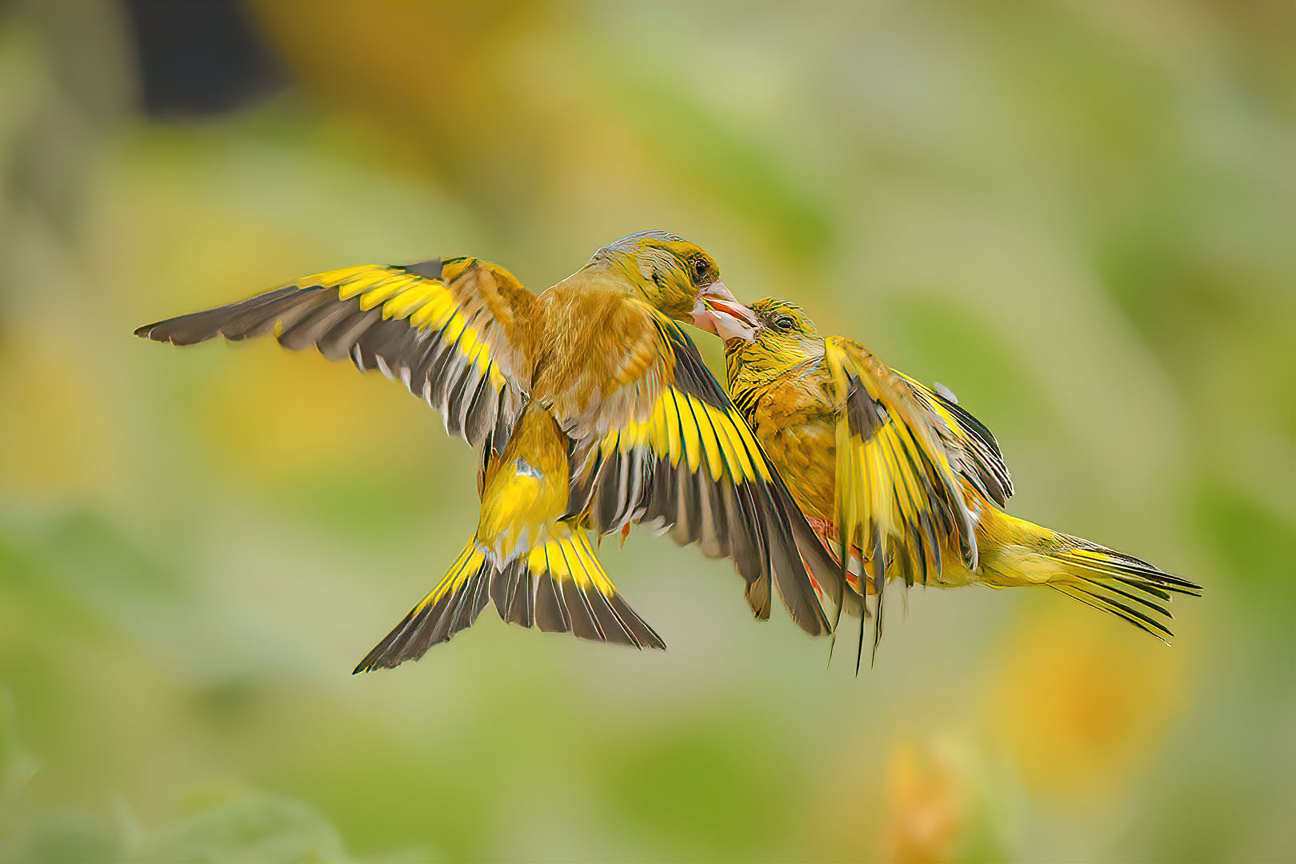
Question: What's the span of the second yellow bird seen at (909, 477) along its longest direction?
a: 5.1 inches
b: 2.6 inches
Answer: a: 5.1 inches

